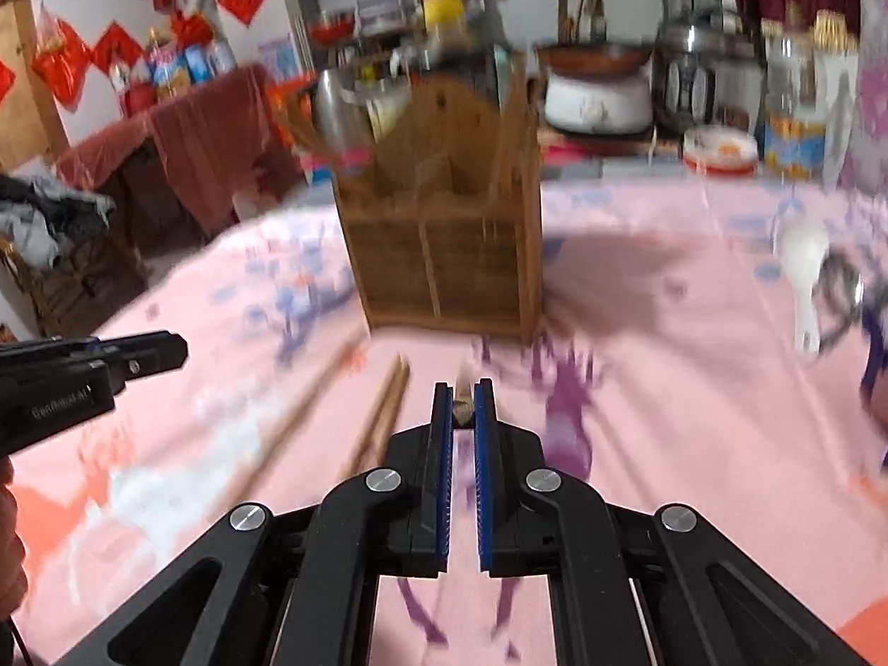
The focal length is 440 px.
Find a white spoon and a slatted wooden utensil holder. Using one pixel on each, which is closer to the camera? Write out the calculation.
White spoon: at (799, 239), depth ≈ 34.5 cm
Slatted wooden utensil holder: at (442, 220), depth ≈ 29.7 cm
Comparison: 29.7 < 34.5
Answer: slatted wooden utensil holder
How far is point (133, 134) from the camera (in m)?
1.221
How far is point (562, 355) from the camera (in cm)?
30.4
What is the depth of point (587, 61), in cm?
69.5
